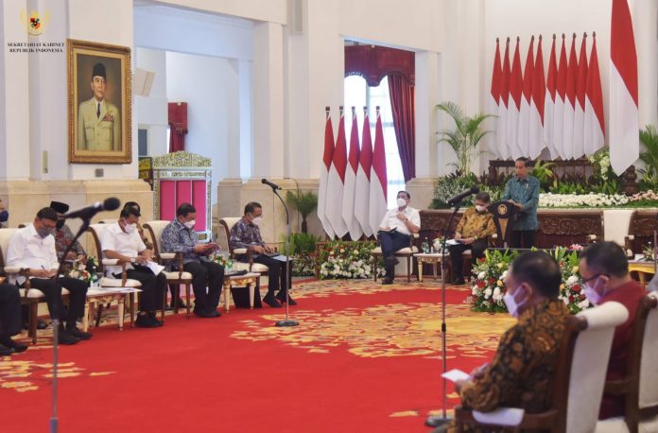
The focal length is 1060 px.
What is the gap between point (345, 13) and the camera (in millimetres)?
18484

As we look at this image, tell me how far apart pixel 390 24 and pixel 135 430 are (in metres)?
14.1

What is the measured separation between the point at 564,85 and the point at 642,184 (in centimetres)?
274

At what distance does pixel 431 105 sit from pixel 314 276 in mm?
4960

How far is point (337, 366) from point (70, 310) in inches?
120

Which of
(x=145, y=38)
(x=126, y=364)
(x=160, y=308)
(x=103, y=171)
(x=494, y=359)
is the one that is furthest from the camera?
(x=145, y=38)

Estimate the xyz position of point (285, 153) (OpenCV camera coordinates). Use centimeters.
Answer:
(-74, -105, 1775)

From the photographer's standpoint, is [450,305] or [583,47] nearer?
[450,305]

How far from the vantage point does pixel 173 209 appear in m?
20.9

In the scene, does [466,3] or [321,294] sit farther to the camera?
[466,3]

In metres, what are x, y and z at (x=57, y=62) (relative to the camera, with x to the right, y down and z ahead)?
(-3.41, -1.93, 13.31)

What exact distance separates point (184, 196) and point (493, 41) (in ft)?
22.3

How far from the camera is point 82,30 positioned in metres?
13.5

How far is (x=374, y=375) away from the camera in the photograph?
8.13 metres

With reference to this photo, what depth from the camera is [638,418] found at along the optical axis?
16.9 feet

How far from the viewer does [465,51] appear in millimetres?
20641

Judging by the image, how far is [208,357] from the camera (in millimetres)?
9102

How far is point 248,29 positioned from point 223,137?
195 inches

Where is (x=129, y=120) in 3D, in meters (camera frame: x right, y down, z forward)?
(-2.66, -1.28, 14.12)

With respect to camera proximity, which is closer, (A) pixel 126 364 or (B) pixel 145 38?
(A) pixel 126 364

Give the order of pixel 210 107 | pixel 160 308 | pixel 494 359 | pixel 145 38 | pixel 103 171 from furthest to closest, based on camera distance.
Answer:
pixel 210 107 > pixel 145 38 > pixel 103 171 > pixel 160 308 > pixel 494 359

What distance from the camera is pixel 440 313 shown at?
12.0m

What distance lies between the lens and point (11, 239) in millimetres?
10141
